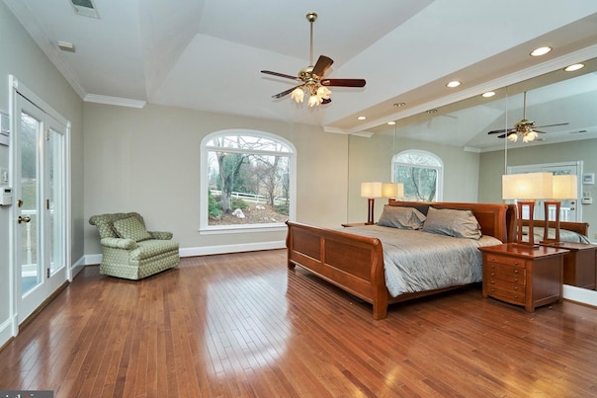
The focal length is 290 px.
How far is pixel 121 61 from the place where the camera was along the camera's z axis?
367 cm

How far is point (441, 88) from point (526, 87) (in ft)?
3.42

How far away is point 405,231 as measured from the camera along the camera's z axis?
4.43m

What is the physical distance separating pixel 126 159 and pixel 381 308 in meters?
4.94

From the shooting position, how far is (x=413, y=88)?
4363mm

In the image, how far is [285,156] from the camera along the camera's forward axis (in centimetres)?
667

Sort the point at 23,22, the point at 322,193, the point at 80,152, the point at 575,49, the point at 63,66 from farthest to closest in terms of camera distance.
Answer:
1. the point at 322,193
2. the point at 80,152
3. the point at 63,66
4. the point at 575,49
5. the point at 23,22

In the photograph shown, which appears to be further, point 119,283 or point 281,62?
point 281,62

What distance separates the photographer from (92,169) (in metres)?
5.03

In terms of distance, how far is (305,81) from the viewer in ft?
10.8

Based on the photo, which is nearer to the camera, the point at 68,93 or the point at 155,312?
the point at 155,312

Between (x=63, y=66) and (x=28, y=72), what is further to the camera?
(x=63, y=66)

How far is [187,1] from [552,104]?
182 inches

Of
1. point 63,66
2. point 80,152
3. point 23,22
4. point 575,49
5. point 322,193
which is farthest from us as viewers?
point 322,193

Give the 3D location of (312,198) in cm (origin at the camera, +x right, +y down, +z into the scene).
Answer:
(35, -2, 695)

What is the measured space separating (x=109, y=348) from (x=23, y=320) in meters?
1.14

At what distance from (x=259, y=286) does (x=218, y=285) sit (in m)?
0.57

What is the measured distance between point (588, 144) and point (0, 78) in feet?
19.5

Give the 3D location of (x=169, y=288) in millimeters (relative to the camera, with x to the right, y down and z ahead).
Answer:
(-1720, 1202, 3840)

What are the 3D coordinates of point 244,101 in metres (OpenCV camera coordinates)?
(-1.05, -1.92, 5.67)

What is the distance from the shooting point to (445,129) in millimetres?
5184

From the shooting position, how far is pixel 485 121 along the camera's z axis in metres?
4.45

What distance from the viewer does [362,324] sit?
280cm
